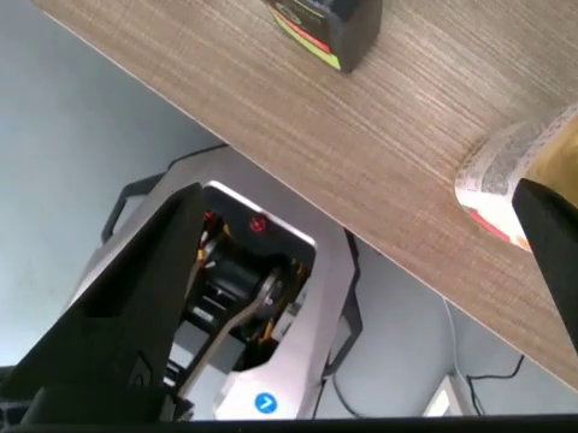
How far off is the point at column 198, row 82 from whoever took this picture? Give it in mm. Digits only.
286
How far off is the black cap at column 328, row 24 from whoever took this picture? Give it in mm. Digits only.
187
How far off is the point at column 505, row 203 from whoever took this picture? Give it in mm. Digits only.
156
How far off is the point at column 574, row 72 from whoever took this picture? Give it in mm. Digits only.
237
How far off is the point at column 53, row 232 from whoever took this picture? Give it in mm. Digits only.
1163
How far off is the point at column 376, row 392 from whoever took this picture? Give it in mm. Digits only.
1025
